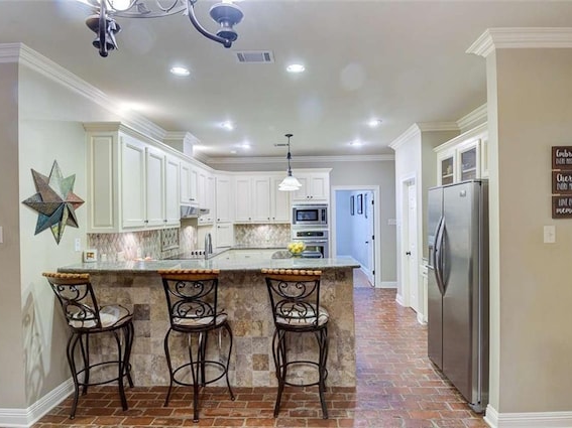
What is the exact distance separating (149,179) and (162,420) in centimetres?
233

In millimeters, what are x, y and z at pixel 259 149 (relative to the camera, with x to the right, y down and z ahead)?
(-480, -1188, 6649)

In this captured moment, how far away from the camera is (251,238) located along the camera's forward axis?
7356mm

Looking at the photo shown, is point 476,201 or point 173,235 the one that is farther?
point 173,235

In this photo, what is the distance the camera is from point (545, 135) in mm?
2497

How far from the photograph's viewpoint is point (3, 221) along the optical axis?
2.67m

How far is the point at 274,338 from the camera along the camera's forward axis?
2918mm

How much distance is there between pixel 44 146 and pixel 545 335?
4.00 metres

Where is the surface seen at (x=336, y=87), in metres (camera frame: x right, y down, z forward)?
(0.48, -1.19, 3.38)

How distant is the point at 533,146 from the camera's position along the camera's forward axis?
2.50m

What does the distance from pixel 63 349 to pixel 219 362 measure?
1.30m

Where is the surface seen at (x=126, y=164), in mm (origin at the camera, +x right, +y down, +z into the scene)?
(-1518, -471, 3471)

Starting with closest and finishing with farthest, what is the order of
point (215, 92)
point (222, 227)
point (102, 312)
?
point (102, 312) < point (215, 92) < point (222, 227)

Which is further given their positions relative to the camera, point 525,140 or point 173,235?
point 173,235

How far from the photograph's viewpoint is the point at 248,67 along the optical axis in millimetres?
2951

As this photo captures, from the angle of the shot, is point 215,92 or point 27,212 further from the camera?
point 215,92

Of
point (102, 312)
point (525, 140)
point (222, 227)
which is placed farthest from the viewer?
point (222, 227)

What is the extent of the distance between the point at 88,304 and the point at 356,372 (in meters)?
2.52

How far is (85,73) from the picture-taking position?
305 cm

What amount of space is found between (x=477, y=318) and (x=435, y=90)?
7.12 feet

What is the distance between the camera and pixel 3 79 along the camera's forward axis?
2642 millimetres

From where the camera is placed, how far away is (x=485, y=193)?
2676mm

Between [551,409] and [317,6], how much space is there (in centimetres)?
312
